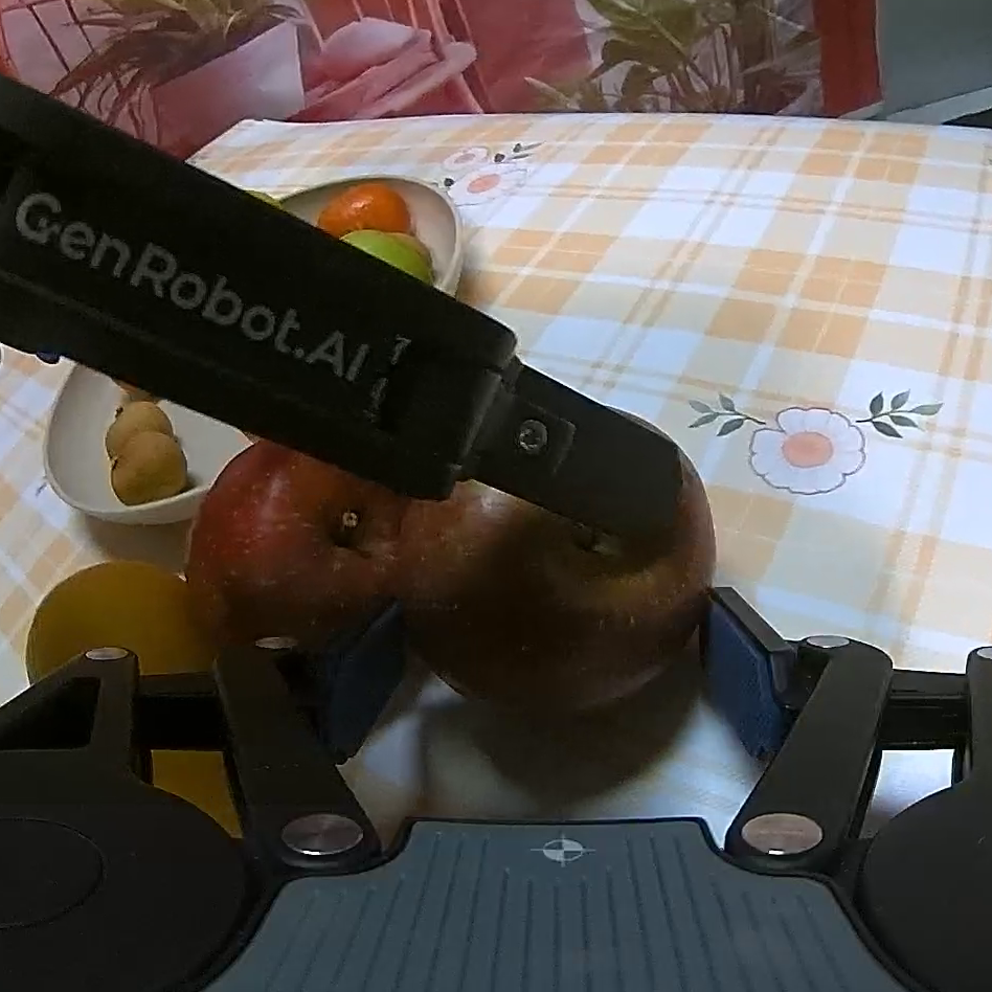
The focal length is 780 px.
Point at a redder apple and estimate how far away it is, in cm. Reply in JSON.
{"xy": [527, 609], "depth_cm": 12.1}
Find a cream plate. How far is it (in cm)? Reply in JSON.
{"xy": [74, 444], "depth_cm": 28.7}
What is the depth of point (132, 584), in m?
0.17
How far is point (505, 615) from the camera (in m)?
0.12
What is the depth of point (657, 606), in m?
0.12
